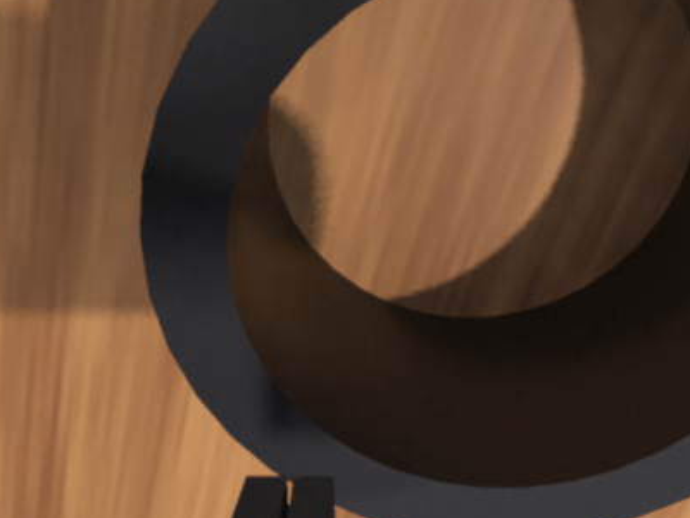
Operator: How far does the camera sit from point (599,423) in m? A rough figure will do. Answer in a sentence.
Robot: It's about 0.13 m away.
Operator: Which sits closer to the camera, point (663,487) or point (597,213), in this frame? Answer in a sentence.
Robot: That's point (663,487).
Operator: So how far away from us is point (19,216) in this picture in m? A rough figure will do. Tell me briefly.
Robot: 0.16 m from the camera.
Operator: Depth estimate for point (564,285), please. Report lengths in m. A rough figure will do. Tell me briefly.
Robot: Depth: 0.16 m.
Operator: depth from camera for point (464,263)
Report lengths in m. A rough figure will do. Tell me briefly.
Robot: Approximately 0.16 m.
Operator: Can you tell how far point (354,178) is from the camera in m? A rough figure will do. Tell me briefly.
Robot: Maybe 0.15 m.
